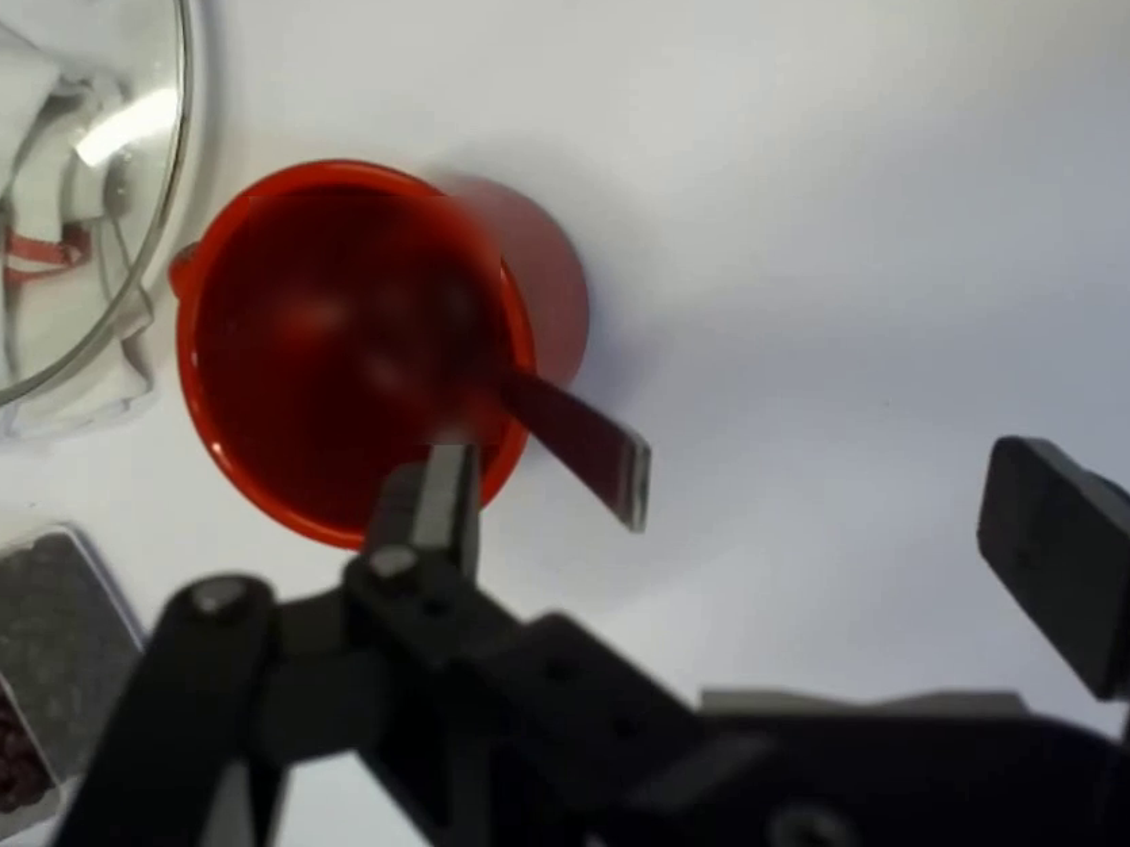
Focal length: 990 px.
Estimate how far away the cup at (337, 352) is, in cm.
26.1
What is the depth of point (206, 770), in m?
0.085
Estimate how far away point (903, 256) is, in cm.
26.2
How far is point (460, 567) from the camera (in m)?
0.125
